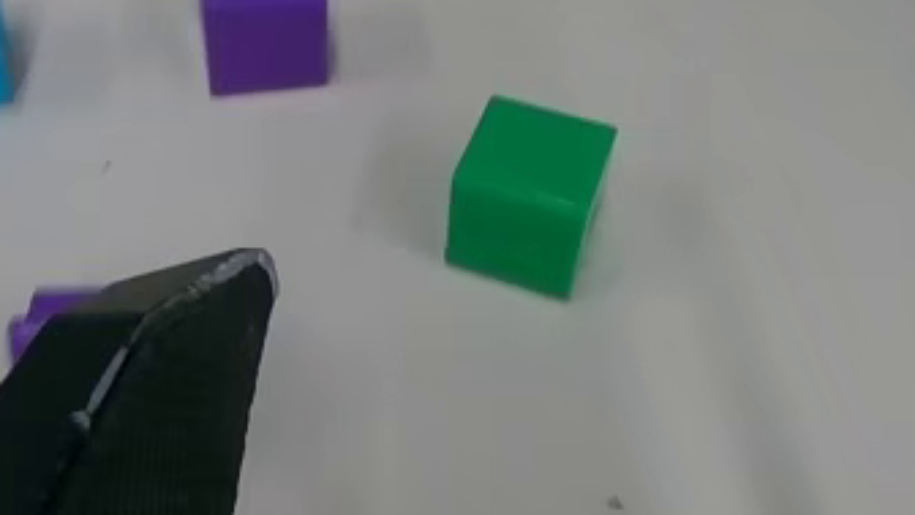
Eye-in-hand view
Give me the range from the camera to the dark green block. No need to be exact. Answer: 21 cm
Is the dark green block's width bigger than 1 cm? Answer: Yes
